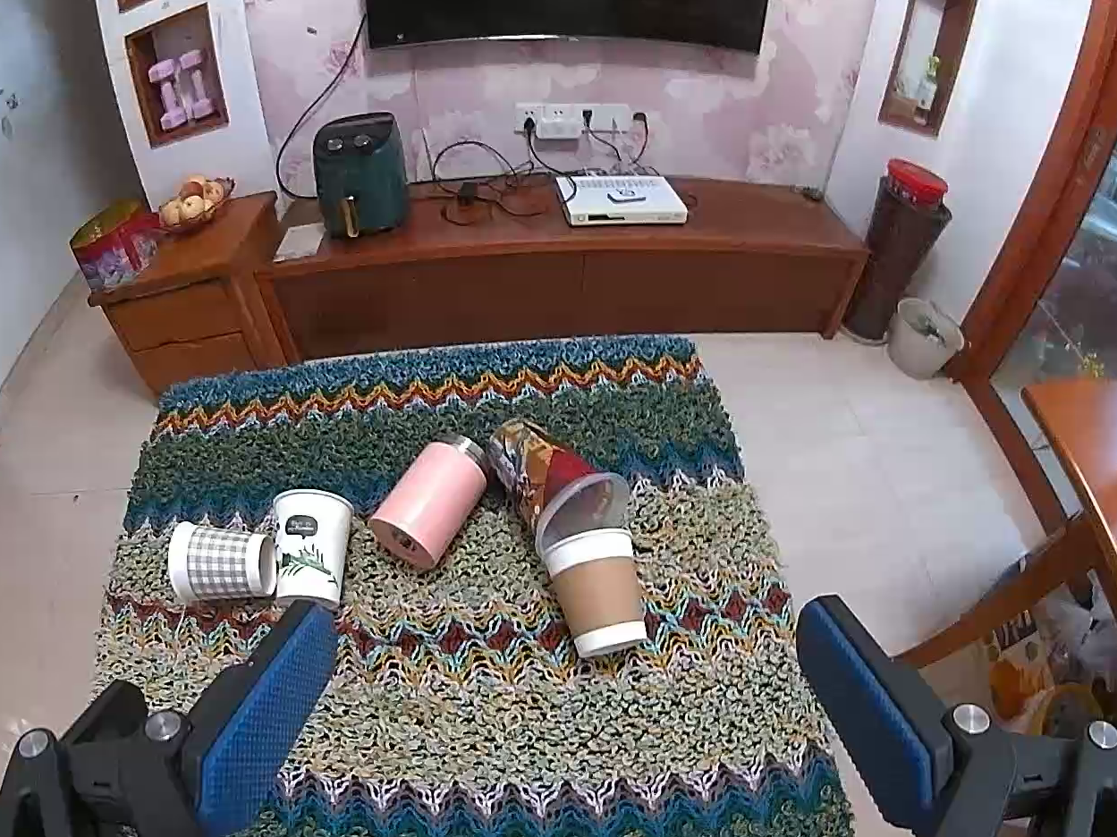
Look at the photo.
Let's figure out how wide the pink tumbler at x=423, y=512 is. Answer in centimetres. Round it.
6 centimetres

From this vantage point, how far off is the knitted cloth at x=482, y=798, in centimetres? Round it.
Around 34 centimetres.

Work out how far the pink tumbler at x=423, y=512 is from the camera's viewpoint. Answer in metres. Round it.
The camera is 0.42 metres from the pink tumbler at x=423, y=512.

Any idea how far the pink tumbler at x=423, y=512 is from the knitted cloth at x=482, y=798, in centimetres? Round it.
The distance is about 23 centimetres.

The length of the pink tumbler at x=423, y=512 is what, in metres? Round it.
I'd put the pink tumbler at x=423, y=512 at 0.12 metres.

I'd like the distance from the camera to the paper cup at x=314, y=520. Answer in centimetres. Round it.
That's 41 centimetres.

